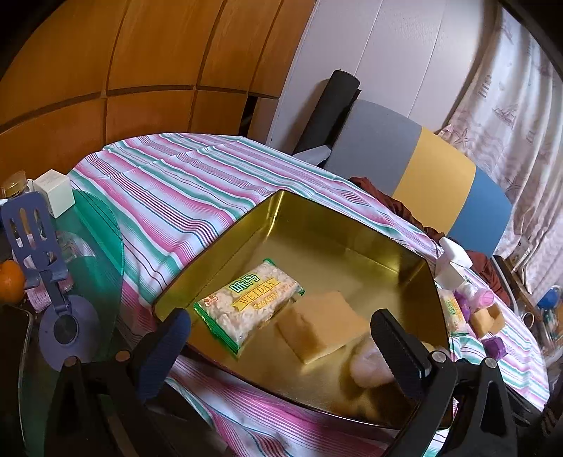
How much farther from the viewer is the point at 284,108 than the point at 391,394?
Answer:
about 1.07 m
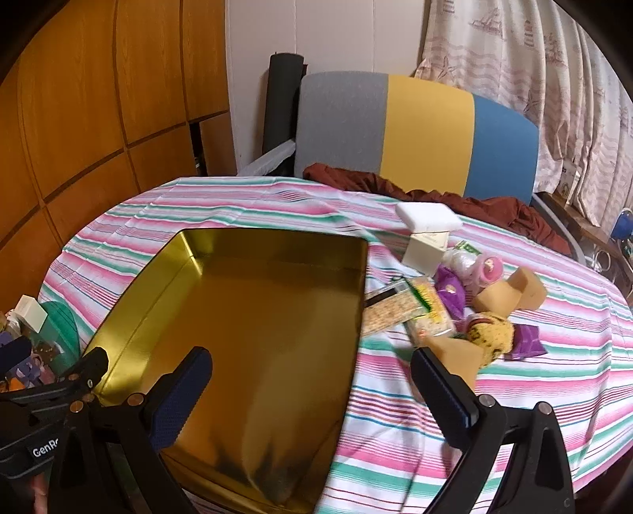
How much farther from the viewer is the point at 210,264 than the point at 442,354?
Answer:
about 0.18 m
